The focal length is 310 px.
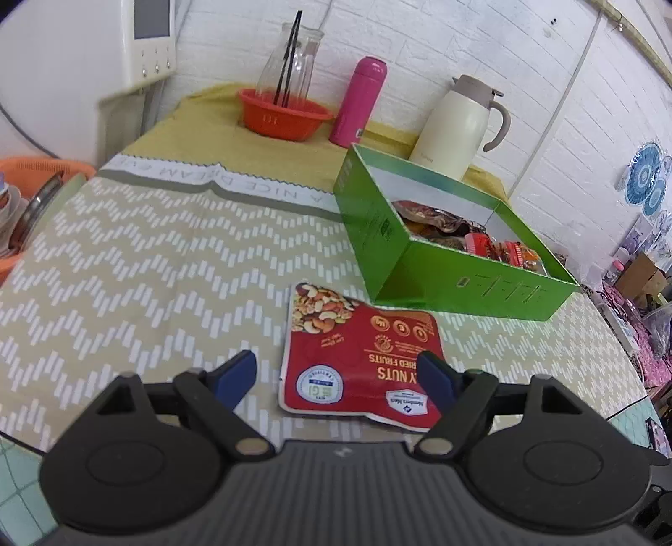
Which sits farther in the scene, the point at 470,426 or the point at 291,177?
the point at 291,177

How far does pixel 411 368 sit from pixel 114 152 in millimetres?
646

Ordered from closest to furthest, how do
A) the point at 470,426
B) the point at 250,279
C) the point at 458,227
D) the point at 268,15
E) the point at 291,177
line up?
1. the point at 470,426
2. the point at 250,279
3. the point at 458,227
4. the point at 291,177
5. the point at 268,15

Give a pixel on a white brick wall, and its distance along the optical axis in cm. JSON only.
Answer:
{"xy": [461, 38], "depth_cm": 52.8}

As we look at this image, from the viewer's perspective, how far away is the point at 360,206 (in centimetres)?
30.9

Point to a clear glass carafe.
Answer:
(289,58)

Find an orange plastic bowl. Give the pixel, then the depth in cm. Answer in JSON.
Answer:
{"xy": [285, 115], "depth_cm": 46.0}

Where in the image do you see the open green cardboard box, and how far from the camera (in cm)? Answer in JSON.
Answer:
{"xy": [461, 276], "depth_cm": 25.8}

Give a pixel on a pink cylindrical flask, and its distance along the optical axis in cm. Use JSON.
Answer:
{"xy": [356, 102], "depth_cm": 54.7}

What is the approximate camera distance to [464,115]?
0.564 meters

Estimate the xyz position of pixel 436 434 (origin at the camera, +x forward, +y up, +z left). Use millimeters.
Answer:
(65, -36, -21)

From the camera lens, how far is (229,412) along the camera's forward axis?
71 mm

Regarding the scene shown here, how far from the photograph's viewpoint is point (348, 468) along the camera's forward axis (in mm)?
53

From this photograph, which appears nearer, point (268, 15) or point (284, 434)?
point (284, 434)

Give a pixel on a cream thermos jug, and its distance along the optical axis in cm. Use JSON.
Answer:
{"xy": [458, 126], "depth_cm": 58.0}

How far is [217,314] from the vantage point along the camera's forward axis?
19.7 cm

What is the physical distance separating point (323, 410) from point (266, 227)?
186 millimetres

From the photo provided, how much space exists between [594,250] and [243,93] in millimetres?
1455

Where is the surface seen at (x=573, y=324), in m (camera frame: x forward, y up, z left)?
(0.401, -0.073, -0.363)

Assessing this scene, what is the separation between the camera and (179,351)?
16.5cm

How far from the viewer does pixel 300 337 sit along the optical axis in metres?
0.200

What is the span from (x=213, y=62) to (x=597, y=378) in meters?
0.893

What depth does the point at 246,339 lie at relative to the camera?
192 millimetres
